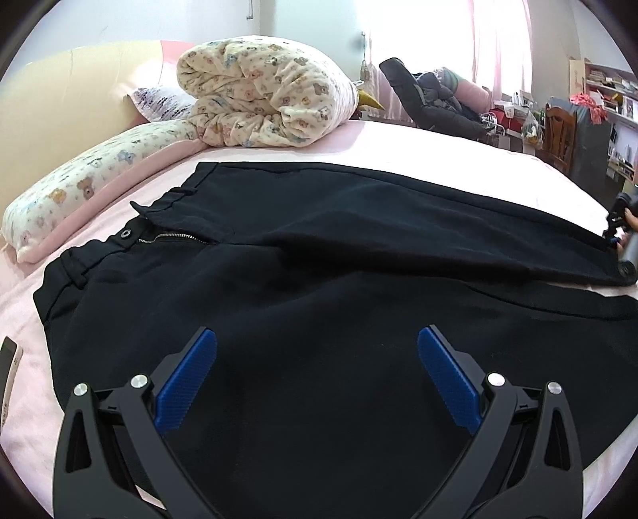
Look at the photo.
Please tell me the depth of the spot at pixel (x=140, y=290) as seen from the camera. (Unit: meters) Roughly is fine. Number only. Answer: 0.17
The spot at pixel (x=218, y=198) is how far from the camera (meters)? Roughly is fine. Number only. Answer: 0.30
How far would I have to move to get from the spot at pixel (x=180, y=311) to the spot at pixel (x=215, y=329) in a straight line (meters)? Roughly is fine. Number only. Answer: 0.03
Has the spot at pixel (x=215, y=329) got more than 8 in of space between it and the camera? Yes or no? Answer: no
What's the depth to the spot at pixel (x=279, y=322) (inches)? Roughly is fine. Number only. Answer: 6
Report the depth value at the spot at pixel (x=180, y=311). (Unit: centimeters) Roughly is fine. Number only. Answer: 13
